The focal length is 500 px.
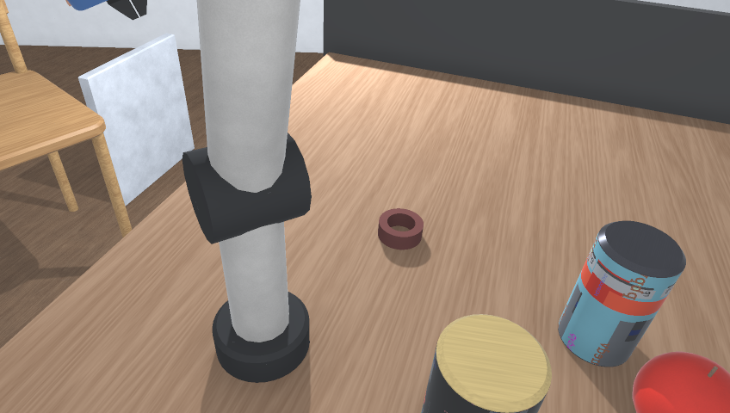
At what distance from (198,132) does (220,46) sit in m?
1.898

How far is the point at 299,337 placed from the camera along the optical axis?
419mm

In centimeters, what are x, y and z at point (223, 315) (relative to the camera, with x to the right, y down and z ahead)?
(-12.1, 9.3, 43.2)

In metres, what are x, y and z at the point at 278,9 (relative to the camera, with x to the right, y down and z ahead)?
(-0.039, -0.088, 0.225)

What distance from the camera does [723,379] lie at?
0.368 meters

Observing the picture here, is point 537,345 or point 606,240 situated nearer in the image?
point 537,345

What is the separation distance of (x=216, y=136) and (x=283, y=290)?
15.6 cm

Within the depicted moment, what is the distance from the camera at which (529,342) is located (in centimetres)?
33.4

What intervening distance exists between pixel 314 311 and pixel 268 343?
0.264 ft

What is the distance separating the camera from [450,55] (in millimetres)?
942

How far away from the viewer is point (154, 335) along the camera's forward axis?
1.488ft

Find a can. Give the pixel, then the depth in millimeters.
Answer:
(620, 292), 398 millimeters

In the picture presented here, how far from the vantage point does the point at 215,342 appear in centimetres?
41.4

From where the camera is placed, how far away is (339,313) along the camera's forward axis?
1.591 ft

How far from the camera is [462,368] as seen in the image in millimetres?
315

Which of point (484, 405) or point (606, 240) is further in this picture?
point (606, 240)

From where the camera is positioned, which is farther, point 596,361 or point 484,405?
point 596,361

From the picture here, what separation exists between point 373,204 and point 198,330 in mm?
259
